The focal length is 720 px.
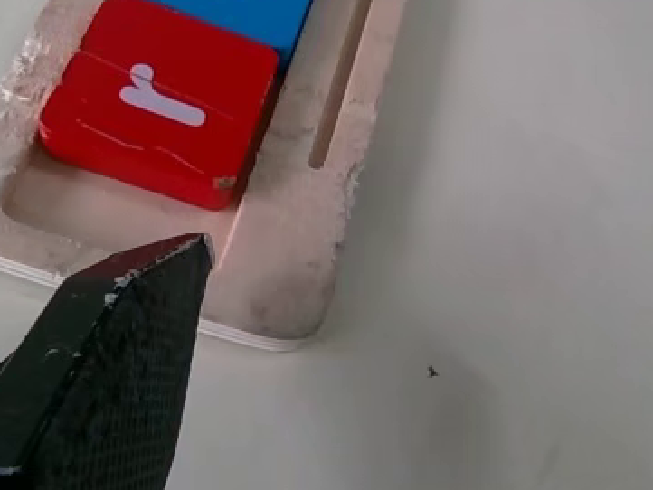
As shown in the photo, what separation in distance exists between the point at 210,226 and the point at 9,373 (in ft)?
0.198

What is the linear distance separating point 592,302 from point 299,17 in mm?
80

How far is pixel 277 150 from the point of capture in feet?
0.430

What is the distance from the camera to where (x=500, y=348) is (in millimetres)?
129

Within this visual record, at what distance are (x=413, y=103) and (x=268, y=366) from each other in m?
0.061

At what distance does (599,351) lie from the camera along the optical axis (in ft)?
0.440

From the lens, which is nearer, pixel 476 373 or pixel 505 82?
pixel 476 373

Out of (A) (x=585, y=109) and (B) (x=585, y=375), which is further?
(A) (x=585, y=109)

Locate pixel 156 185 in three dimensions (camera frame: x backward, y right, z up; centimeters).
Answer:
(-12.0, -2.8, 1.0)

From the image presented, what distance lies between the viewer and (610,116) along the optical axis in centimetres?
15.9

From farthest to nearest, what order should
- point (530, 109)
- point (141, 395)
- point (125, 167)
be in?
point (530, 109) → point (125, 167) → point (141, 395)

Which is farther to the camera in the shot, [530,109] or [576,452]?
[530,109]

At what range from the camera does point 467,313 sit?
5.10 inches

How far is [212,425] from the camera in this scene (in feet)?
0.367

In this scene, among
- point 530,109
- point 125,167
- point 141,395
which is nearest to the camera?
point 141,395

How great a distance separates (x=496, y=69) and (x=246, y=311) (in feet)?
0.262

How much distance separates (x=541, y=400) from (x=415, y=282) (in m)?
0.031

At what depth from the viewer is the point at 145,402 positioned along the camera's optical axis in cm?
7.9

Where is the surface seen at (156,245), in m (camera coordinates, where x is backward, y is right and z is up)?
(-0.096, -0.022, 0.000)

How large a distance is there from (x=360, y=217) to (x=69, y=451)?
0.076 m

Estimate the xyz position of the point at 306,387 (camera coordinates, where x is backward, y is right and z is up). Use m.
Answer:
(-0.117, -0.003, -0.023)

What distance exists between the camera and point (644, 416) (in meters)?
0.131

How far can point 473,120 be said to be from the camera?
0.147 m
